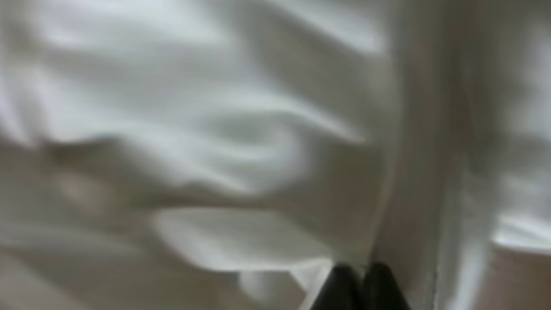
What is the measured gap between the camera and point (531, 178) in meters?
0.133

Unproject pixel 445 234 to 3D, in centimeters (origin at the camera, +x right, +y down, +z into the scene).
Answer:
(5.1, 2.4, 15.0)

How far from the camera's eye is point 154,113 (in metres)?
0.170

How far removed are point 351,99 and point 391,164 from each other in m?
0.022

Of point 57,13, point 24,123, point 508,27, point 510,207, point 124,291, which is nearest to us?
point 508,27

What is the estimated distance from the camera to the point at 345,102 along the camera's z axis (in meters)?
0.143

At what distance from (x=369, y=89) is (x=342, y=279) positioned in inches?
2.58

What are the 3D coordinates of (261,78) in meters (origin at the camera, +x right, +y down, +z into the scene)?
(-0.004, -0.022, 0.149)

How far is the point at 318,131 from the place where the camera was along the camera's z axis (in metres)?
0.150

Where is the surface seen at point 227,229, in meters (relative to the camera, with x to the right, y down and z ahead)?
(-0.015, 0.025, 0.182)

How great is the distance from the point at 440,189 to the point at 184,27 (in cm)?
8.7

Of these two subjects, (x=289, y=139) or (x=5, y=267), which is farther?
(x=5, y=267)

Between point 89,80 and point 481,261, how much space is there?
0.447ft

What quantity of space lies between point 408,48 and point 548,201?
5.8 centimetres

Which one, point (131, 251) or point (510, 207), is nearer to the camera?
point (510, 207)

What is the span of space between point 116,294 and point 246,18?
0.442 ft

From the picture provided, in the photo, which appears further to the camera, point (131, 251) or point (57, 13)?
point (131, 251)

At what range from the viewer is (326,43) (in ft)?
0.451

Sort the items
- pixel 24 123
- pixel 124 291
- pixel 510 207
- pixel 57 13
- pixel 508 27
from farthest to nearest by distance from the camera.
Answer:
pixel 124 291
pixel 24 123
pixel 57 13
pixel 510 207
pixel 508 27

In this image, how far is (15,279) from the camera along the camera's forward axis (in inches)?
9.52

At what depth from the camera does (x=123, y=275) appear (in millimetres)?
216

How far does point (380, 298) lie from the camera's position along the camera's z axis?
79 millimetres

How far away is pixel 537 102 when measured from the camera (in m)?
0.123
